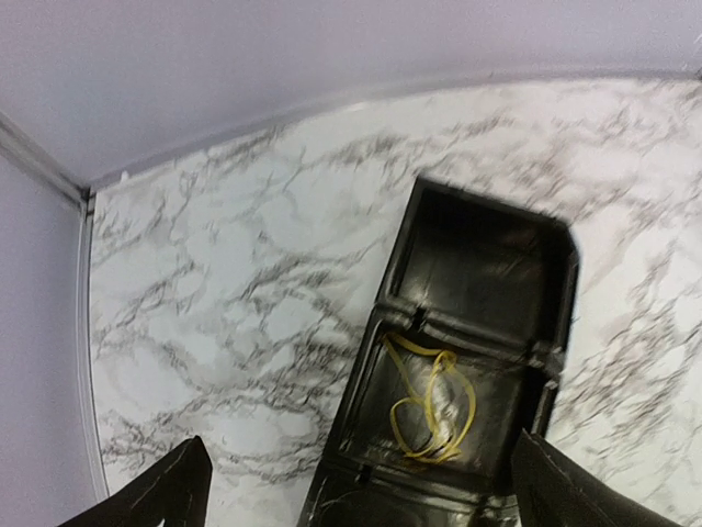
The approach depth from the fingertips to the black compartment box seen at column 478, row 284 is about 10in.
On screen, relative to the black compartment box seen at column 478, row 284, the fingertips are lower.
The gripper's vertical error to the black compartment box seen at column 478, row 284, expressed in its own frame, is 3in down.
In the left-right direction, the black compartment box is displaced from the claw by 5in to the right.
